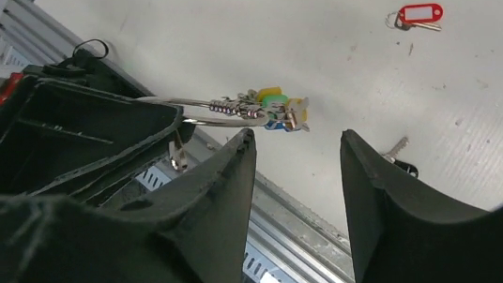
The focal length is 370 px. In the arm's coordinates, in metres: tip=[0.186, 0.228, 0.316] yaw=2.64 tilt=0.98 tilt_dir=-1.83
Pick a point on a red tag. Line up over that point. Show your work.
Red tag: pixel (424, 11)
Spot straight below the gripper: (384, 123)
Gap right in the picture ≈ 0.048 m
Gap up in the picture ≈ 0.129 m
Picture right, in the arm's axes = (cos(yaw), sin(yaw)) = (cos(2.64), sin(2.64)) = (-0.877, 0.481)
Picture up, in the arm's axes = (-sin(yaw), cos(yaw)) = (-0.481, -0.877)
Move = gap right * picture right + gap up * picture up = 0.048 * (-0.877, 0.481) + 0.129 * (-0.481, -0.877) = (-0.104, -0.090) m
Goal = tip + move = (0.186, 0.228) + (-0.104, -0.090) = (0.082, 0.138) m
Distance to move = sqrt((-0.104)^2 + (-0.090)^2) = 0.138 m
Lined up before moving (within 0.02 m)? 0.138 >= 0.02, so no
